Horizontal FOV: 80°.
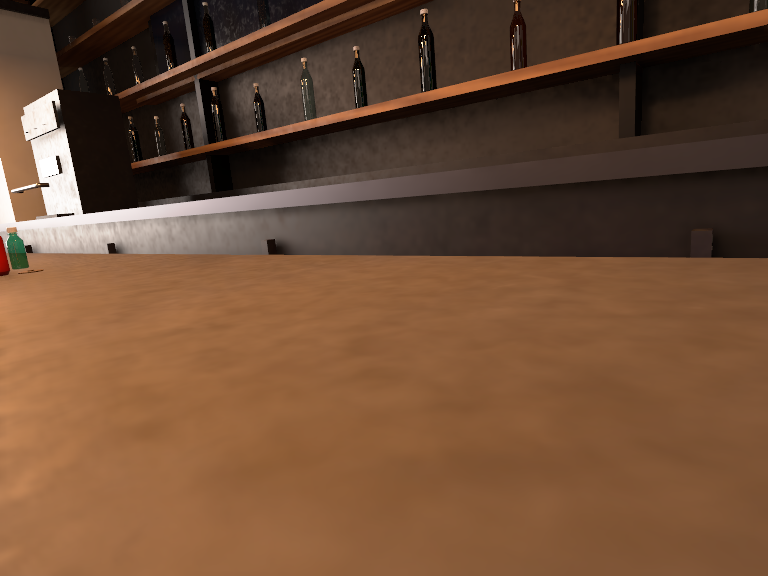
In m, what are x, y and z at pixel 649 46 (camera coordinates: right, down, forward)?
(0.830, -0.755, 1.441)

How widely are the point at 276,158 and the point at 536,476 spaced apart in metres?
2.92

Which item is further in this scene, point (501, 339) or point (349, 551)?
point (501, 339)

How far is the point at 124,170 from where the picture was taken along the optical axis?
279.2 centimetres

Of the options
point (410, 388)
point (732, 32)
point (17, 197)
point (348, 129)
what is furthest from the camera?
point (17, 197)

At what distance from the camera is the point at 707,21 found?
152.9cm

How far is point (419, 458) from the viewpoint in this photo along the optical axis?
0.722ft

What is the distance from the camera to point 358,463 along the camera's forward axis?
0.22 m

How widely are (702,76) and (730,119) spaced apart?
0.17m

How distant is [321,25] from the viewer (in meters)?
2.30

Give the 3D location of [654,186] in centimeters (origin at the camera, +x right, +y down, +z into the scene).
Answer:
(50.5, -18.9, 86.1)

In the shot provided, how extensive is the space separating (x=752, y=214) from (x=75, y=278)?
4.535ft

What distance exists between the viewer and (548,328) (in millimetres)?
400

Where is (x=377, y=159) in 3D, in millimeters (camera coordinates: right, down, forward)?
(-34, -678, 2431)

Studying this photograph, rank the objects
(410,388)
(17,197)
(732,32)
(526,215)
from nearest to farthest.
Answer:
(410,388)
(526,215)
(732,32)
(17,197)

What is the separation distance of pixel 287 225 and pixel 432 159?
102.5 cm

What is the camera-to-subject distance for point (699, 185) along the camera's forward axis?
82.0 centimetres

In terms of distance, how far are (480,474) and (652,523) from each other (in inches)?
2.59

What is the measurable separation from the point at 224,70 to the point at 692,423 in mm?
3166

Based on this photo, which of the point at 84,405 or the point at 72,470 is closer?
the point at 72,470

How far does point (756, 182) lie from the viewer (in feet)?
2.54

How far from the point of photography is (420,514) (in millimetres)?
181

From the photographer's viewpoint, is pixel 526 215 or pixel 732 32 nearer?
pixel 526 215
